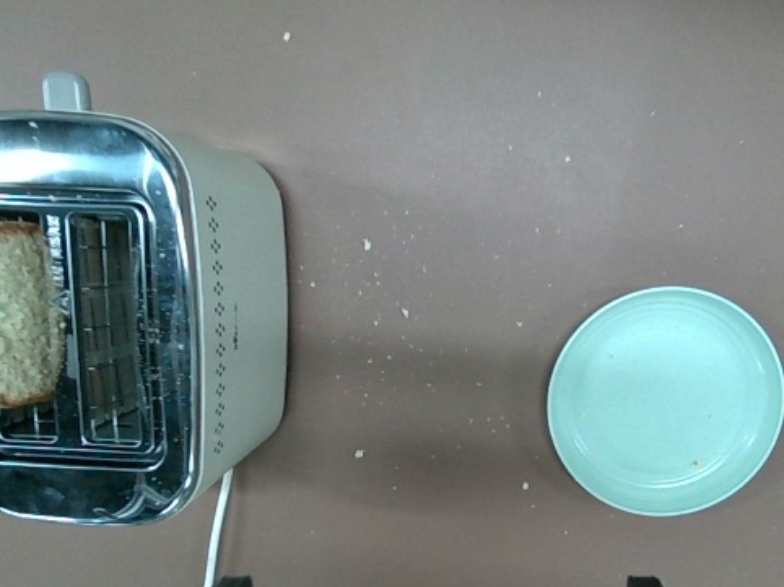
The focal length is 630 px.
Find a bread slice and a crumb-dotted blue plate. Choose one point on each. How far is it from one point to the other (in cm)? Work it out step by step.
Bread slice: pixel (8, 316), depth ≈ 35.8 cm
Crumb-dotted blue plate: pixel (666, 386), depth ≈ 54.3 cm
Gap in the image plane ≈ 43.2 cm
Depth gap = 54.3 - 35.8 = 18.5 cm
Total distance = sqrt(gap in the image plane^2 + depth gap^2) = sqrt(43.2^2 + 18.5^2) = 47.0 cm
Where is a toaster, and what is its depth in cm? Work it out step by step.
Pixel: (163, 226)
Edge pixels: (121, 117), (121, 524)
Span in pixels = 524 - 117 = 407 px
True span ≈ 24.1 cm
Distance = focal length * true span / span in pixels = 630 * 24.1 / 407 = 37.3 cm
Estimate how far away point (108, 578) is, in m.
0.596
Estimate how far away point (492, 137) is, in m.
0.516
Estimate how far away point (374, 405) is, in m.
0.558
